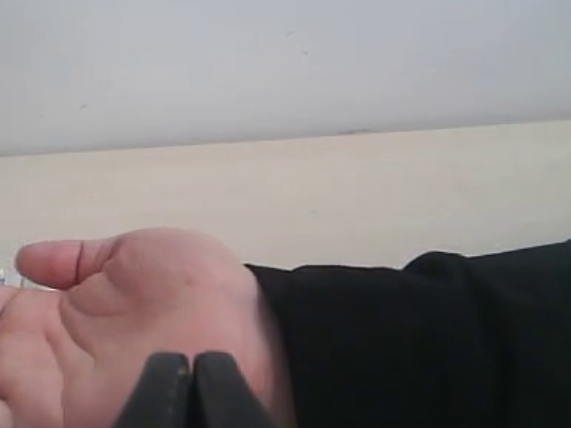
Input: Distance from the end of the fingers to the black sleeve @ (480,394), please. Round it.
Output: 13cm
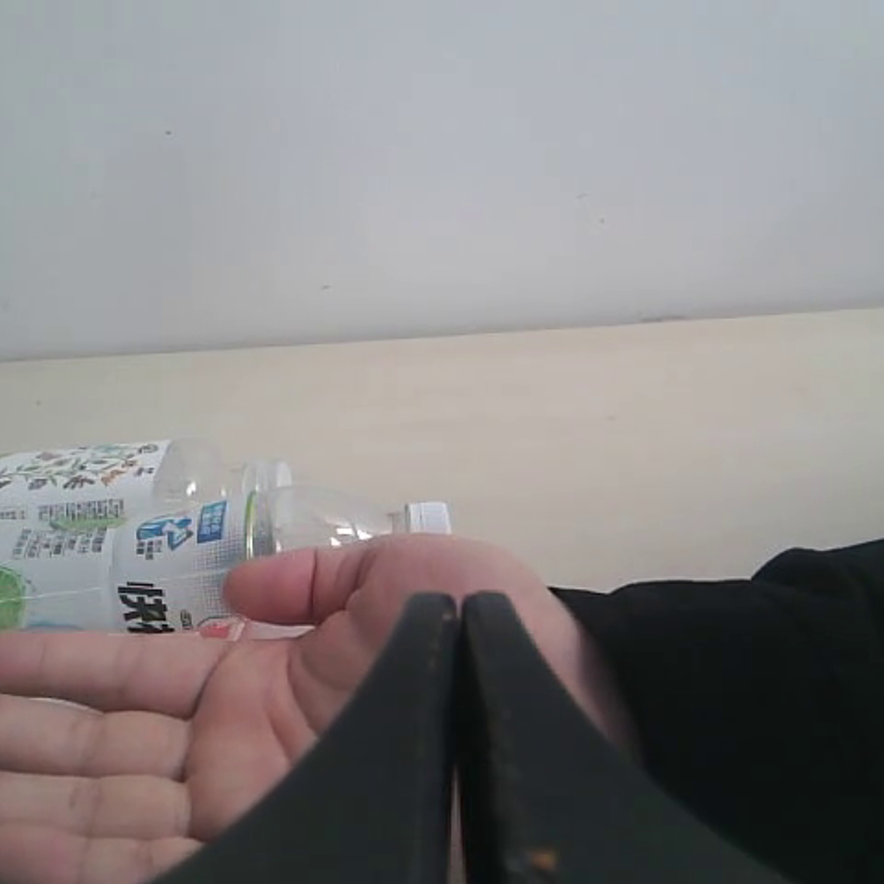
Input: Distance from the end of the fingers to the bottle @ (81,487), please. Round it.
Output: 36cm
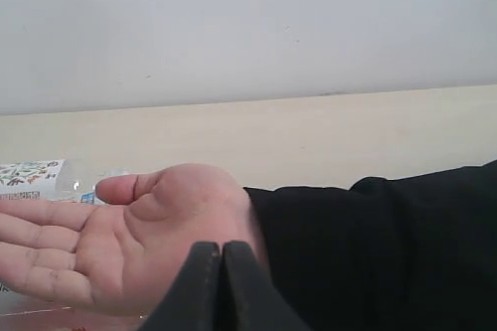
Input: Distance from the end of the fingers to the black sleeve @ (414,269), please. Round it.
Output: 13cm
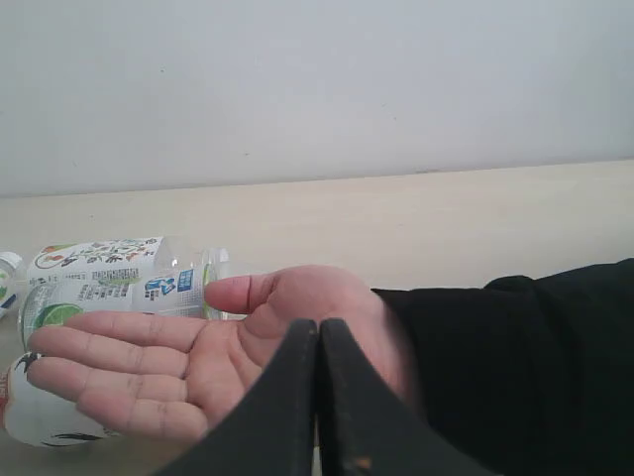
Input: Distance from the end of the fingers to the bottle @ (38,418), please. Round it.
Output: 27cm
